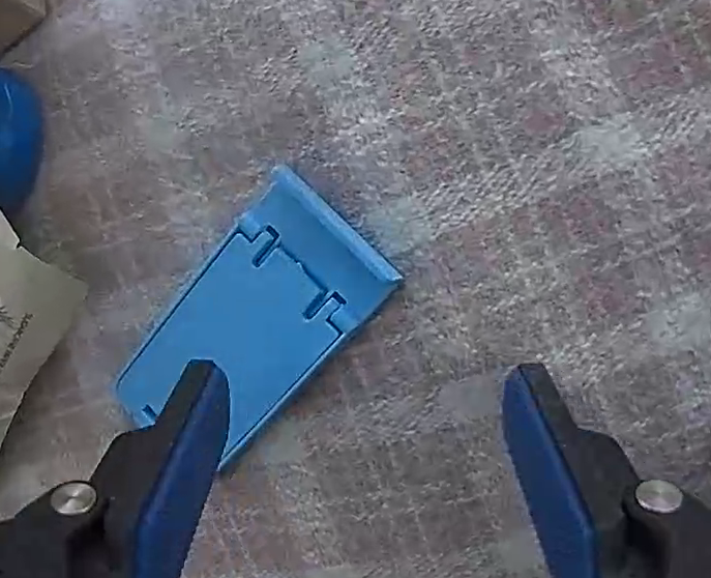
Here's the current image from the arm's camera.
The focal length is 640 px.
- Report the depth value at pixel 114,136. Answer in millimeters. No need to be exact. Don't use digits.
- One hundred seventy-one millimetres
- From where this photo was taken, how far away is pixel 48,290 (millimeters)? No need to be exact. Don't use digits.
- One hundred seventy-two millimetres
- I need to know which is nearer the camera, pixel 312,122 or pixel 79,280.
- Pixel 312,122
- Which object, pixel 171,466 or pixel 181,335, has more distance to the camera?
- Pixel 181,335
- Camera distance of pixel 409,427 (millimeters)? No need to be exact. Don't use digits.
- One hundred fifty-five millimetres
- What is the distance between pixel 181,335 and pixel 409,427, measured point to point (millimeters)? No need to be exact. Don't use digits.
- Sixty-three millimetres
